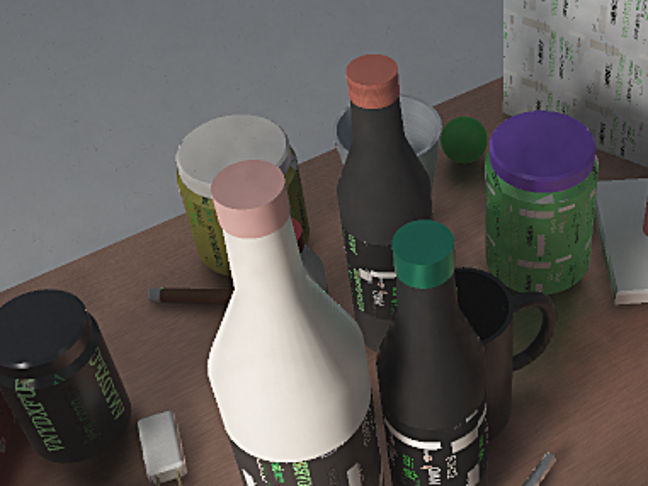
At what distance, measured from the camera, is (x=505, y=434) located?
685mm

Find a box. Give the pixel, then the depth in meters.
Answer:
[597,0], 0.766 meters

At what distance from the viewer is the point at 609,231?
2.554 ft

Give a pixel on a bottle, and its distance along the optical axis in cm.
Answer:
(378, 191), 63.4 cm

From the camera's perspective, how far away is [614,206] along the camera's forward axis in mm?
797

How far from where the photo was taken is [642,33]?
29.87 inches

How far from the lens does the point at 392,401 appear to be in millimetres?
559

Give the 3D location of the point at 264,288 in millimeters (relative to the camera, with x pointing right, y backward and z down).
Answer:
(-25, -459, 19)

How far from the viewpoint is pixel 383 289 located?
0.691 m

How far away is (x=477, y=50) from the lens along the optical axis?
7.489 ft

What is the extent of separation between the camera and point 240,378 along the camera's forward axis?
0.490 metres

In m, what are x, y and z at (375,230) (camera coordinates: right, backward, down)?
(0.032, -0.651, -0.008)
